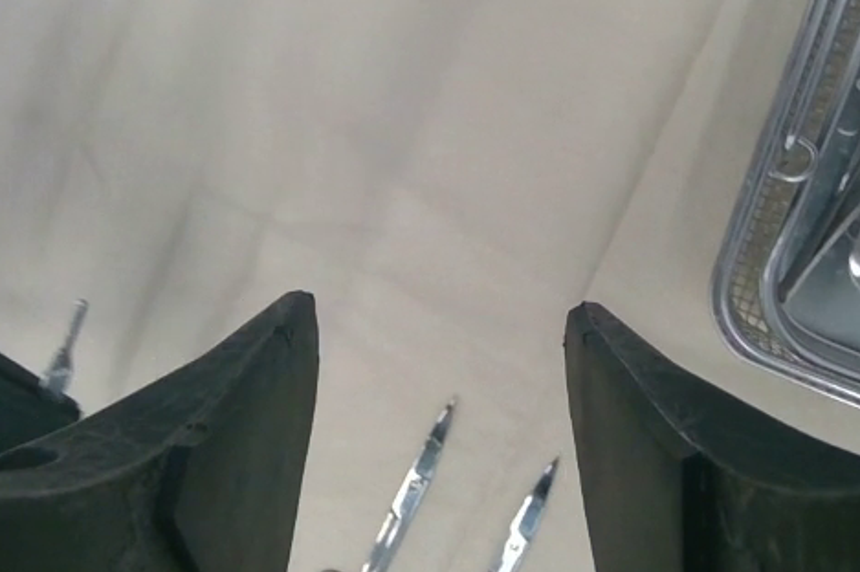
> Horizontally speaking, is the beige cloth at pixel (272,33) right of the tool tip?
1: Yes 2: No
2: No
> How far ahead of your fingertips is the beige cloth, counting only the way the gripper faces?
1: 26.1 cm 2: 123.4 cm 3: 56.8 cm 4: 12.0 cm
1: 26.1 cm
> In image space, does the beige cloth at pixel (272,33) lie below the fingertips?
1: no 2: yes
1: no
